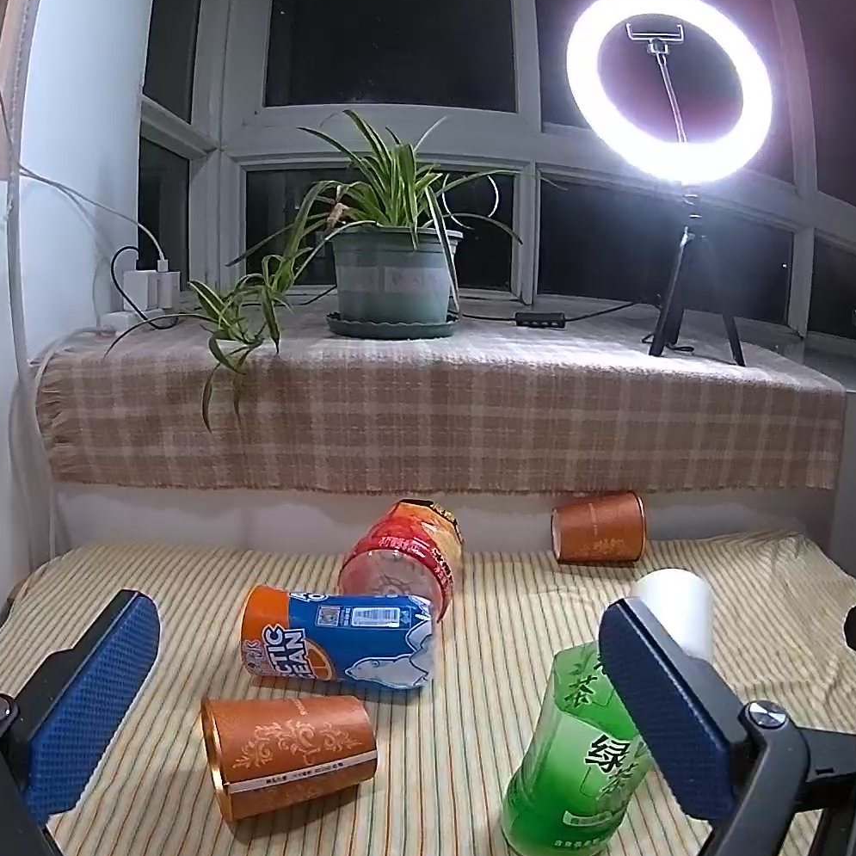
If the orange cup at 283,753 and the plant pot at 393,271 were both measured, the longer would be the plant pot.
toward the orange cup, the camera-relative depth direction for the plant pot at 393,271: closer
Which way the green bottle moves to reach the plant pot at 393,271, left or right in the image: left.
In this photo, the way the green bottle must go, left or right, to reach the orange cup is left.
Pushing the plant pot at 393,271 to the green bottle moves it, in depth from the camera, closer
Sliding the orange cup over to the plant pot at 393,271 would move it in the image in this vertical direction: up.
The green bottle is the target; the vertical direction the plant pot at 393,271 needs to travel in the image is down.
